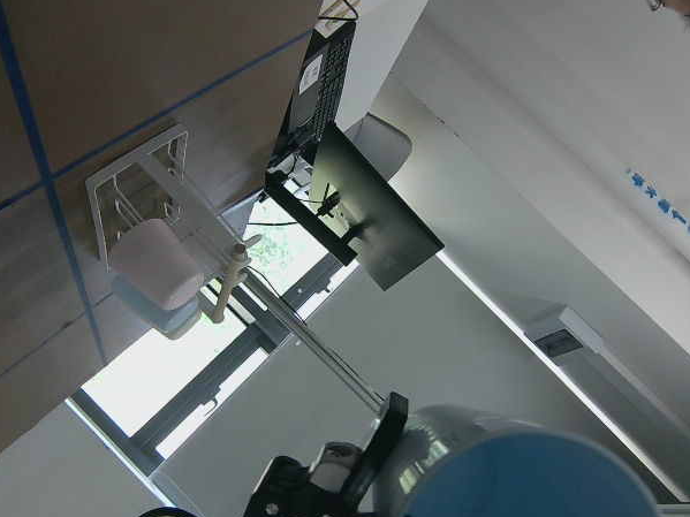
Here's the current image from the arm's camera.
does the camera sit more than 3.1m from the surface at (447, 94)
No.
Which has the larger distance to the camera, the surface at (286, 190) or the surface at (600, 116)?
The surface at (600, 116).
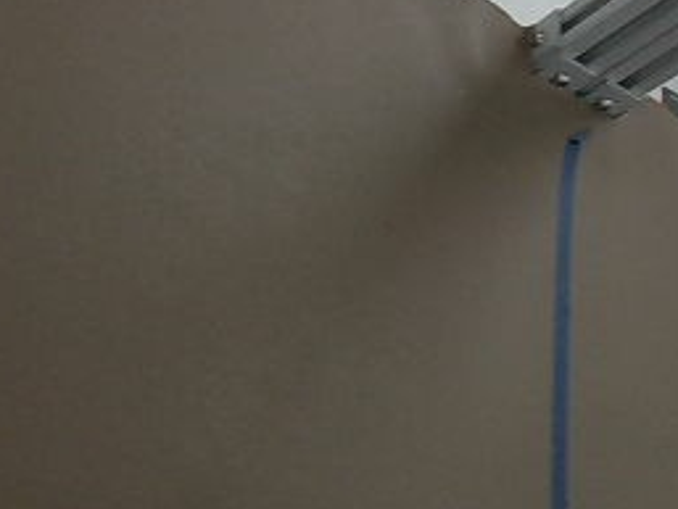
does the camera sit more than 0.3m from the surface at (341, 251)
Yes.
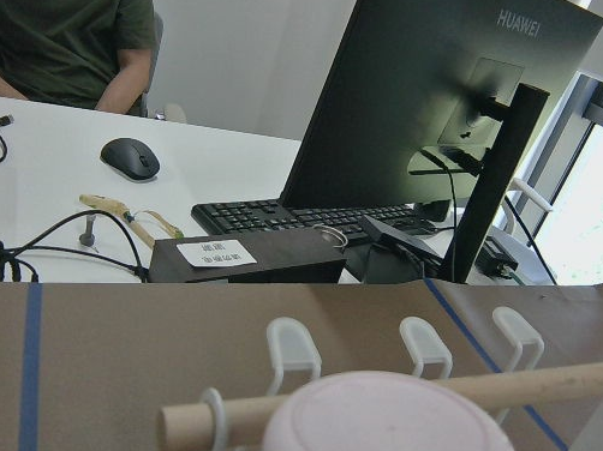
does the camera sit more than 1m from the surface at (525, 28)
No.
